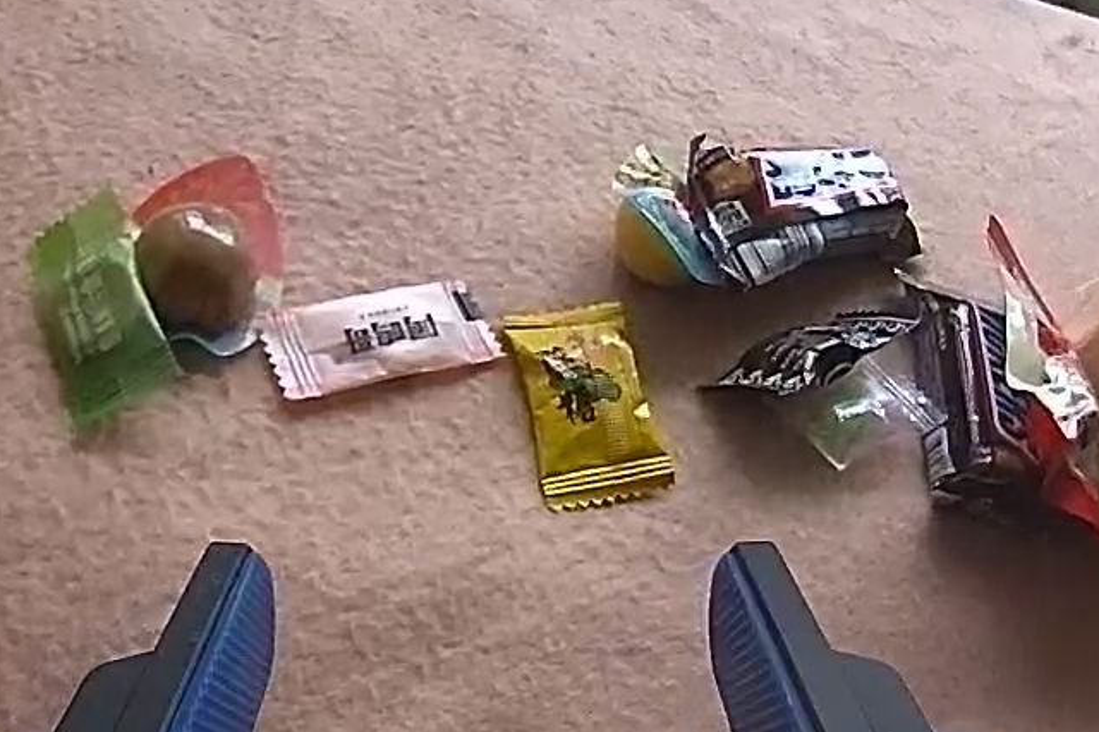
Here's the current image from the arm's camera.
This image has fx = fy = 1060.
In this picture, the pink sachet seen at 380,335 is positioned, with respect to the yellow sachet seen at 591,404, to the left.
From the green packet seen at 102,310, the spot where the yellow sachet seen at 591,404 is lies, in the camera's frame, 95 mm right, 19 mm down and 20 mm forward.
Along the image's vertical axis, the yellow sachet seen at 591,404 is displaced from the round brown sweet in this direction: down.
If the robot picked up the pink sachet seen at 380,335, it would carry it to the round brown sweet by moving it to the left in the frame.
